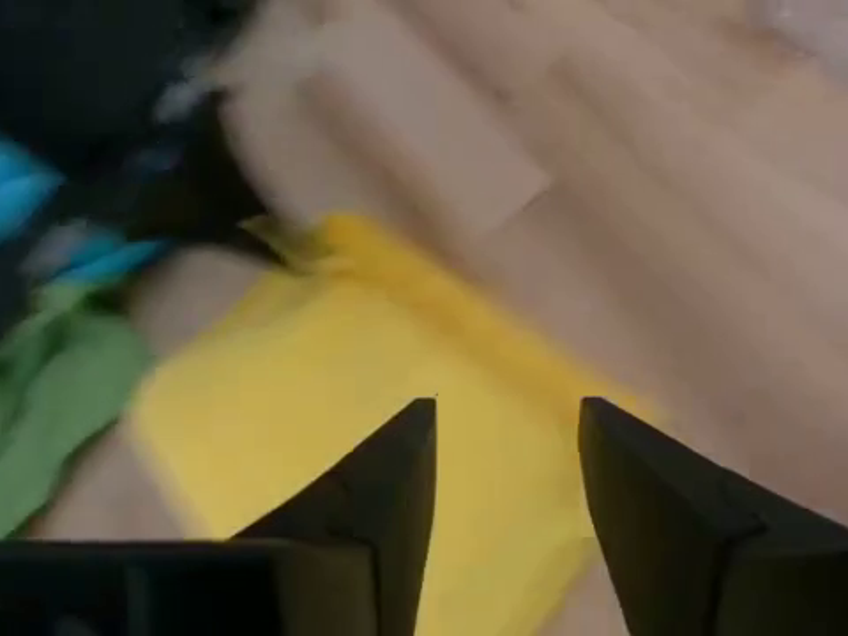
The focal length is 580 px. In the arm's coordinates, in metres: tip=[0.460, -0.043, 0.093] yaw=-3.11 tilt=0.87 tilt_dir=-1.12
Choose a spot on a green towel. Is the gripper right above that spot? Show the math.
Green towel: pixel (4, 407)
Spot straight below the gripper: (625, 484)
Error right in the image ≈ -0.344 m
Error up in the image ≈ 0.060 m
Image right, in the arm's axes = (cos(yaw), sin(yaw)) = (cos(-3.11), sin(-3.11)) = (-1.000, -0.032)
Image up, in the arm's axes = (-sin(yaw), cos(yaw)) = (0.032, -1.000)
Move = error right × image right + error up × image up = -0.344 × (-1.000, -0.032) + 0.060 × (0.032, -1.000) = (0.346, -0.049) m
Target = tip + move = (0.460, -0.043) + (0.346, -0.049) = (0.806, -0.092) m
Length of the move = √(0.346² + (-0.049)²) = 0.349 m
Lined up (within 0.02 m)? 0.349 ≥ 0.02, so no
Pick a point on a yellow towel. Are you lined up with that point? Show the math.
Yellow towel: pixel (354, 338)
Spot straight below the gripper: (625, 484)
Error right in the image ≈ -0.112 m
Error up in the image ≈ 0.070 m
Image right, in the arm's axes = (cos(yaw), sin(yaw)) = (cos(-3.11), sin(-3.11)) = (-1.000, -0.032)
Image up, in the arm's axes = (-sin(yaw), cos(yaw)) = (0.032, -1.000)
Move = error right × image right + error up × image up = -0.112 × (-1.000, -0.032) + 0.070 × (0.032, -1.000) = (0.114, -0.066) m
Target = tip + move = (0.460, -0.043) + (0.114, -0.066) = (0.574, -0.109) m
Length of the move = √(0.114² + (-0.066)²) = 0.132 m
Lined up (within 0.02 m)? 0.132 ≥ 0.02, so no
